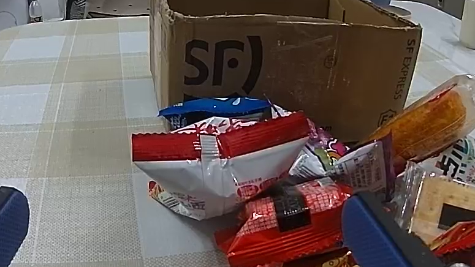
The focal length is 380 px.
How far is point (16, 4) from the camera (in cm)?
220.8
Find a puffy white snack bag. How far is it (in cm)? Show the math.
Pixel: (208, 166)
Opposite edges: (152, 180), (303, 147)
Apparent size = sqrt((303 - 152)**2 + (180 - 147)**2) = 155 px
Real size ~ 9.7 cm
Distance = focal length * real size / apparent size = 380 * 9.7 / 155 = 23.8 cm
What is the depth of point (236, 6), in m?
0.515
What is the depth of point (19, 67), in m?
0.548
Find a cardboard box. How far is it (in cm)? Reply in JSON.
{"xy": [313, 48], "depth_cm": 33.3}
